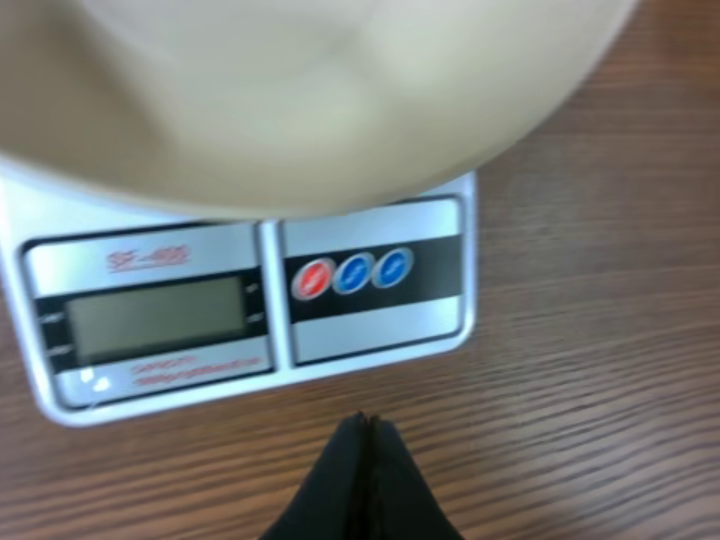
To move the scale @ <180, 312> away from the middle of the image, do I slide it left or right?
Left.
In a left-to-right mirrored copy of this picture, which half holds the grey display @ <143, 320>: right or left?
Right.
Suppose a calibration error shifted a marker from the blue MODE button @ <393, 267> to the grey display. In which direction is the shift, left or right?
Left.
